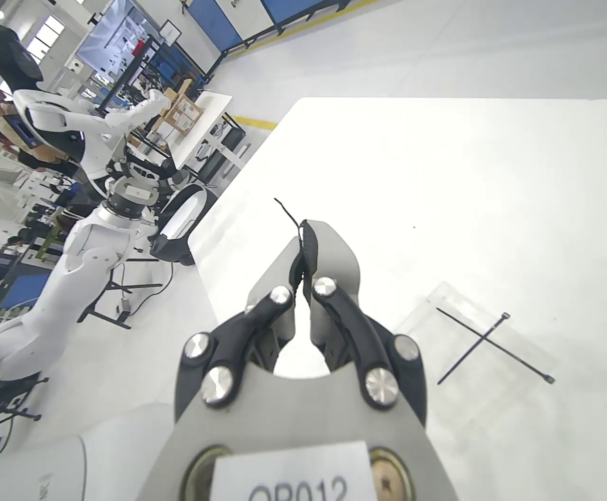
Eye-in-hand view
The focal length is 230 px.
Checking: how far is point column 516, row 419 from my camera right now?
7.2 inches
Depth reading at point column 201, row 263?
22.3 inches
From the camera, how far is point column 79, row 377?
94.8 inches
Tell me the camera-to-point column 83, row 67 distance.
148.4 inches
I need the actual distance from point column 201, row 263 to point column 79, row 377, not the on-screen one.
132.2 inches
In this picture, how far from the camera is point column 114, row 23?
141.0 inches
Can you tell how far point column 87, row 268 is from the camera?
16.8 inches
